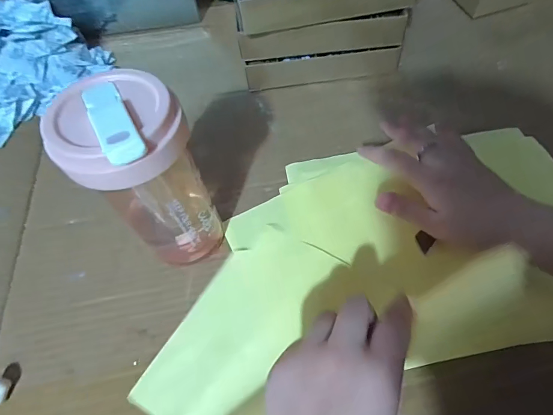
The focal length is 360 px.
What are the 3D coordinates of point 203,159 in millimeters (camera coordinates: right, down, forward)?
(-83, -55, 424)

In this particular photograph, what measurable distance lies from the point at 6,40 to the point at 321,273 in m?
0.48

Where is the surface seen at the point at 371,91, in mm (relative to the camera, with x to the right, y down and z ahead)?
(124, -150, 453)

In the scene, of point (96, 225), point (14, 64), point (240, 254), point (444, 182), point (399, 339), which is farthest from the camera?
point (14, 64)

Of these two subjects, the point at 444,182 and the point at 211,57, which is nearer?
the point at 444,182

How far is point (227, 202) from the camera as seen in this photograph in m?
0.40

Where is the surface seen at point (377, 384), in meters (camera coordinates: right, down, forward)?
(0.056, 0.097, 0.192)

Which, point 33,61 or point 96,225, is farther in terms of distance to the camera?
point 33,61

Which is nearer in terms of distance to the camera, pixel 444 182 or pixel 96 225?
pixel 444 182

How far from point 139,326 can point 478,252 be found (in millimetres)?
303

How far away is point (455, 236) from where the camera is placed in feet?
0.97

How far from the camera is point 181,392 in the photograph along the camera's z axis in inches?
11.61

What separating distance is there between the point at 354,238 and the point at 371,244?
0.057 feet

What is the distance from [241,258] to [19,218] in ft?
0.82

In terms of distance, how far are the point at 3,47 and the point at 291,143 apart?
1.234 ft

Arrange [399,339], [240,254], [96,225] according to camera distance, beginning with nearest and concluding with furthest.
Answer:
1. [399,339]
2. [240,254]
3. [96,225]

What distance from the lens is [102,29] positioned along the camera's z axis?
576 millimetres

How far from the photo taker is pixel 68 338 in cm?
33.8

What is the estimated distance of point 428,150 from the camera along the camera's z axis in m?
0.33

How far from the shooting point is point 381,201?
32.0 cm

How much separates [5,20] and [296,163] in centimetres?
42.8

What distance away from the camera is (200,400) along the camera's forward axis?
0.959 ft

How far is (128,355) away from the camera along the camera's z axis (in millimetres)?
327
